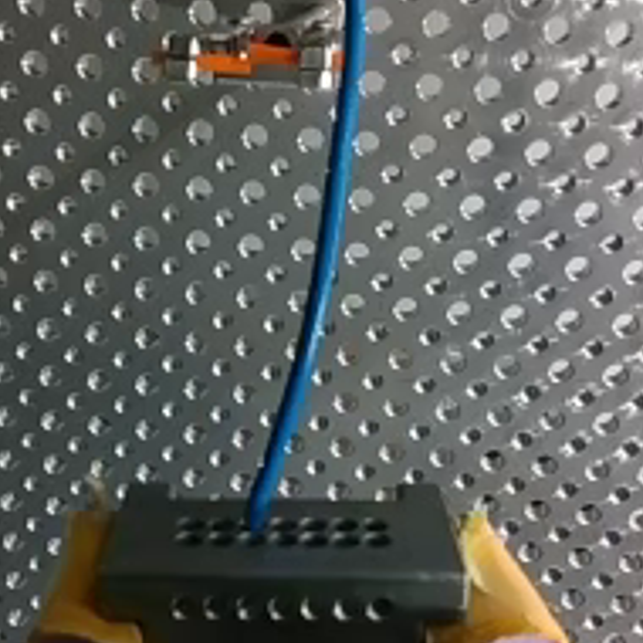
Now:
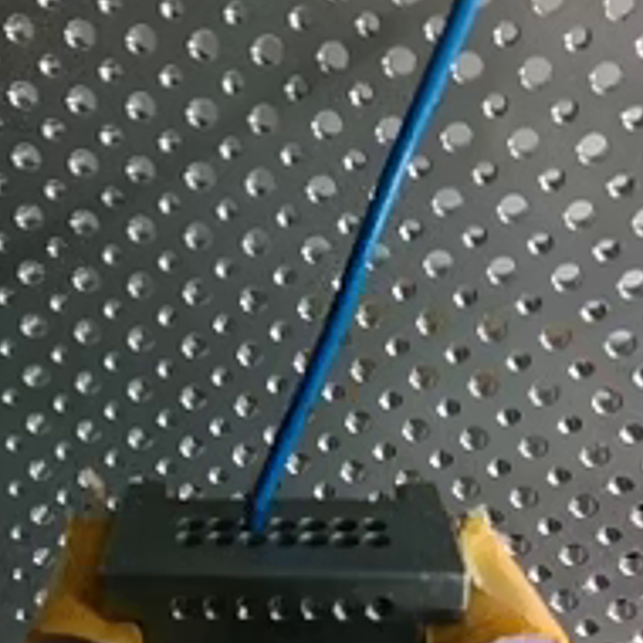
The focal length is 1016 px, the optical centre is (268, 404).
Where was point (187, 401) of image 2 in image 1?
[47, 423]
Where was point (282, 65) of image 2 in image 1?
[105, 137]
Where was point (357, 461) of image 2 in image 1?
[197, 469]
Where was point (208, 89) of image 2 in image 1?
[45, 158]
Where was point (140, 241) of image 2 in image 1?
out of view
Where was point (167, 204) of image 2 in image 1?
[16, 254]
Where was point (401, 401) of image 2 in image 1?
[229, 414]
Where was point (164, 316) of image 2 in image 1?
[21, 351]
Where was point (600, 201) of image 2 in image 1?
[373, 241]
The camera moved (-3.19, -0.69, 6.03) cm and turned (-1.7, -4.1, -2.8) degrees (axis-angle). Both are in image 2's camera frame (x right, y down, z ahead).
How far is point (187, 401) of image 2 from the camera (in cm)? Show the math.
Same point in image 1: (47, 423)
Lens distortion: small
Corrected for the turn = (47, 423) rotated by (1.7, 4.1, 2.8) degrees = (122, 384)
Parallax in x = 122 − 187 = -65 px
Pixels from centre = 122 − 268 = -146 px
Depth = (focal length × move right − pixels from centre × move ahead) / parallax = (1016 × (-3.19) − (-146) × 6.03) / (-65) = (-3241.04 − (-880.38)) / (-65) = -2360.66 / (-65) = 36.3 cm
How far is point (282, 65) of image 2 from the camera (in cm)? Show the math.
Same point in image 1: (105, 137)
Lens distortion: small
Corrected for the turn = (105, 137) rotated by (1.7, 4.1, 2.8) degrees = (192, 101)
Parallax in x = 192 − 282 = -90 px
Pixels from centre = 192 − 268 = -76 px
Depth = (focal length × move right − pixels from centre × move ahead) / parallax = (1016 × (-3.19) − (-76) × 6.03) / (-90) = (-3241.04 − (-458.28)) / (-90) = -2782.76 / (-90) = 30.9 cm
